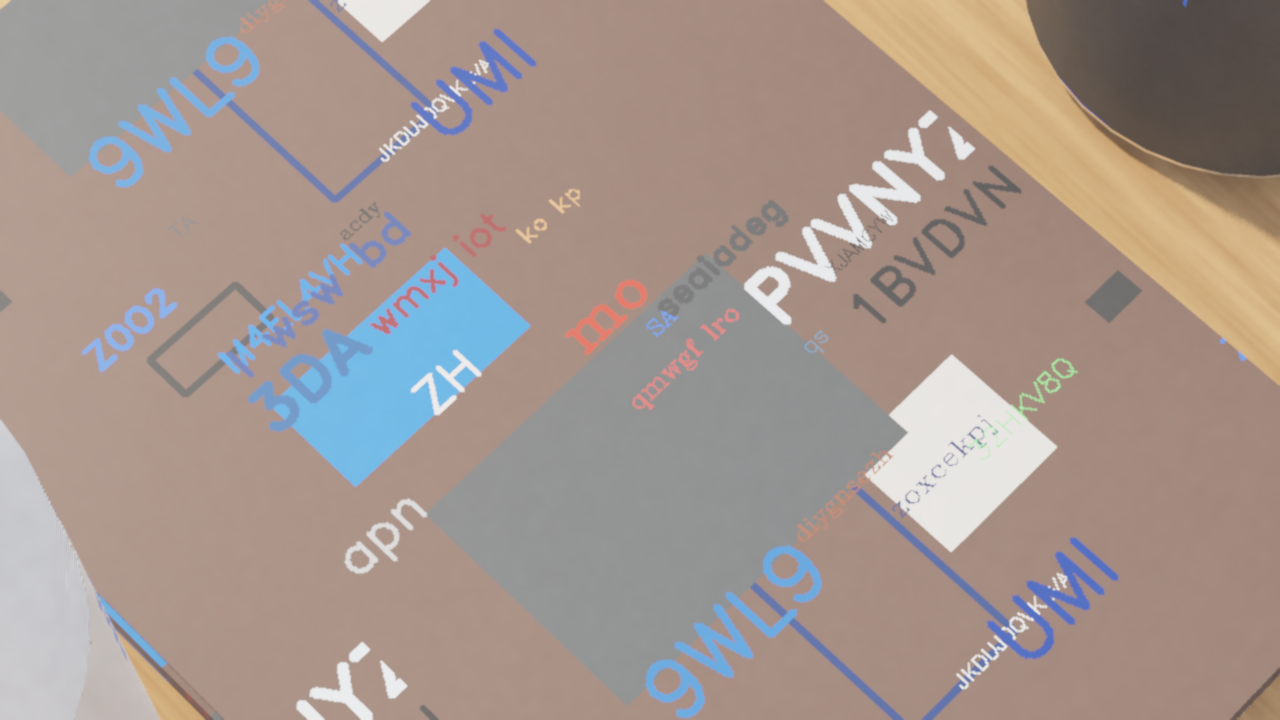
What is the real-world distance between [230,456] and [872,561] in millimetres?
101

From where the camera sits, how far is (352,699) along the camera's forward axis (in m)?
0.503

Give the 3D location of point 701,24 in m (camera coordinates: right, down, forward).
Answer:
(0.010, -0.055, 0.547)

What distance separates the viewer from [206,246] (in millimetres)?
533

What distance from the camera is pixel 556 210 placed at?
534 mm

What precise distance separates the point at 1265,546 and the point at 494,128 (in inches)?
5.50

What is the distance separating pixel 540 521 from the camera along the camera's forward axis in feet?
1.684

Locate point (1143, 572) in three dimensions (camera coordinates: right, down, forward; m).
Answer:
(0.077, 0.032, 0.509)

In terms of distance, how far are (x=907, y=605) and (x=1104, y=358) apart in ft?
0.170

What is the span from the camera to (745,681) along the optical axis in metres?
0.503

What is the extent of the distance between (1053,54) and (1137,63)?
0.087ft

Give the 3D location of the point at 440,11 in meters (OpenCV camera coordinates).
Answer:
(-0.033, -0.057, 0.549)

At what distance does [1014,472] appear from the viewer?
20.29 inches

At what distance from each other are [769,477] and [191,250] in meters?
0.100

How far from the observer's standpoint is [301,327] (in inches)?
20.74

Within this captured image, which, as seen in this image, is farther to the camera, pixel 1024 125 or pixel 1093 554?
pixel 1024 125

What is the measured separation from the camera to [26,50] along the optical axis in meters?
0.547

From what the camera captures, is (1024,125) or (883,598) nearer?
(883,598)

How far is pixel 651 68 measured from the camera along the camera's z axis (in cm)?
54.4

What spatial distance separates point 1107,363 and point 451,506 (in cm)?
10.5
